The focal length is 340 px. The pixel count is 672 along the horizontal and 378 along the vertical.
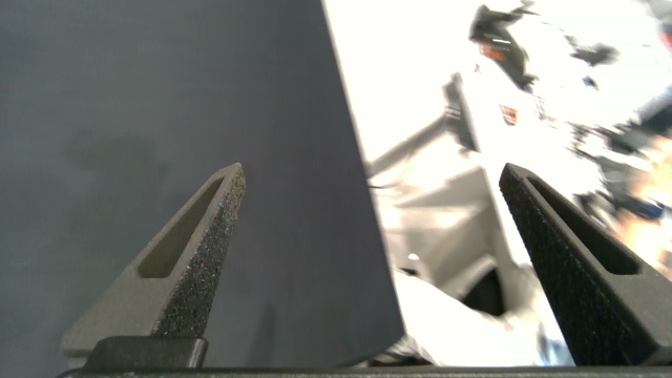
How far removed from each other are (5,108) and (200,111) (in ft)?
0.497

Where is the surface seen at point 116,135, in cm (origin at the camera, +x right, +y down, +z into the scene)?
(-20.9, -5.0, 31.4)

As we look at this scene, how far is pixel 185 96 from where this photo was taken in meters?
0.362

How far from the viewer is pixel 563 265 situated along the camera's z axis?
8.8 cm

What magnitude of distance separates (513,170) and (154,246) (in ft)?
0.370

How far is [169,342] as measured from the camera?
0.066 m

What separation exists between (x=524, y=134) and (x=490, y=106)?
0.274 ft

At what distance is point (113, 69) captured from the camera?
333mm

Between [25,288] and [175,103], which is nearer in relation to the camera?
[25,288]

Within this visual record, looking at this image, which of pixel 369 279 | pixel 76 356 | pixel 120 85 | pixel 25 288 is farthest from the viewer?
pixel 369 279

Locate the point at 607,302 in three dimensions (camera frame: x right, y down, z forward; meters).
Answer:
(0.057, 0.024, 0.072)

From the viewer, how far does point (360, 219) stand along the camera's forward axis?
1.390 ft

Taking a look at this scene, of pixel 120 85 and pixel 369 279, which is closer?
pixel 120 85

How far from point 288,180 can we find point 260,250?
0.088 meters

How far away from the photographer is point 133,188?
307 mm

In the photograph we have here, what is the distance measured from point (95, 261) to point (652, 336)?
33.4cm

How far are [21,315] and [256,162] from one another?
0.226m

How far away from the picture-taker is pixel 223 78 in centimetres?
39.2

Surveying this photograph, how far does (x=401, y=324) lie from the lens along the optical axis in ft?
1.317

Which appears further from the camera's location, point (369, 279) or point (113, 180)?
point (369, 279)

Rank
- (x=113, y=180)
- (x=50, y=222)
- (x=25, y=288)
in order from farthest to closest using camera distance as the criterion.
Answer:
(x=113, y=180), (x=50, y=222), (x=25, y=288)

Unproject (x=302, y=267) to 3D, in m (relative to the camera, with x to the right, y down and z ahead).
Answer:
(-0.041, 0.082, 0.363)

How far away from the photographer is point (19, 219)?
259mm
